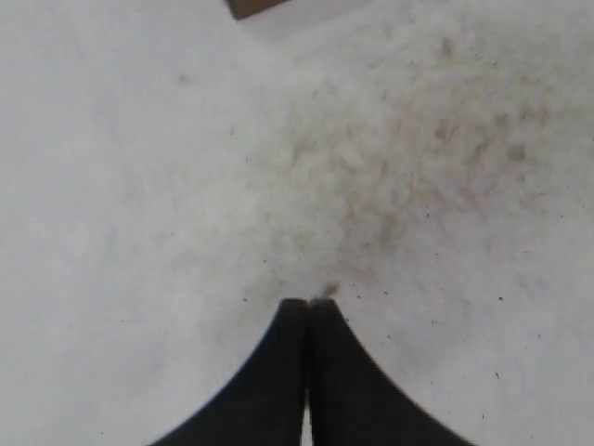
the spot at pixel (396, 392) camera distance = 2.9 inches
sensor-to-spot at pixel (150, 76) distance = 13.0 inches
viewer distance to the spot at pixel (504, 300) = 12.0 inches
